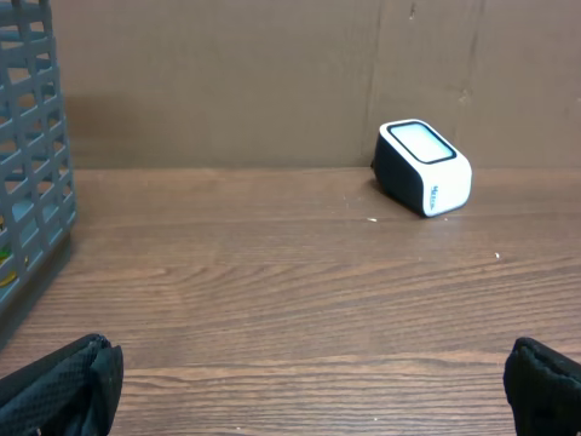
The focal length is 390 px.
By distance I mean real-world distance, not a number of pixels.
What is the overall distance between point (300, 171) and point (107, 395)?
534mm

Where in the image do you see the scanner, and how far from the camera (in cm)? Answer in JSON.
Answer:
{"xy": [424, 168], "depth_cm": 47.1}

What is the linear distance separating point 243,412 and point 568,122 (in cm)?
66.1

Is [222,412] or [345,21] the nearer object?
[222,412]

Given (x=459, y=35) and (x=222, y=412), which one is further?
(x=459, y=35)

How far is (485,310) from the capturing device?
350 mm

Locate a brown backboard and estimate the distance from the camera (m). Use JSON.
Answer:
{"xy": [218, 84], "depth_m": 0.568}

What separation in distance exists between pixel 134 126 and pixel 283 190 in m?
0.25

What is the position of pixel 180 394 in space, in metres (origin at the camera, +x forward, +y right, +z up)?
(0.275, -0.076, -0.123)

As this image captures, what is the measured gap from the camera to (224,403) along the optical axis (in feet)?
0.88

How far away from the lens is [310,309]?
34.9 centimetres

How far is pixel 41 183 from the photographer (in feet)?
1.12

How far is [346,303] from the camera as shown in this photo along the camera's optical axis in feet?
1.17

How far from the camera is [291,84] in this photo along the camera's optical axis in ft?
1.87

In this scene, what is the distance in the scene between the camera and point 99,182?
56.8 centimetres

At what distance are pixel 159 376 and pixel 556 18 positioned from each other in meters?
0.67

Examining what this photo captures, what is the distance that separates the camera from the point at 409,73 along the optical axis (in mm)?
569

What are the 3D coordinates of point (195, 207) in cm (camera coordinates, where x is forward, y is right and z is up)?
(50.8, -12.1, 1.3)
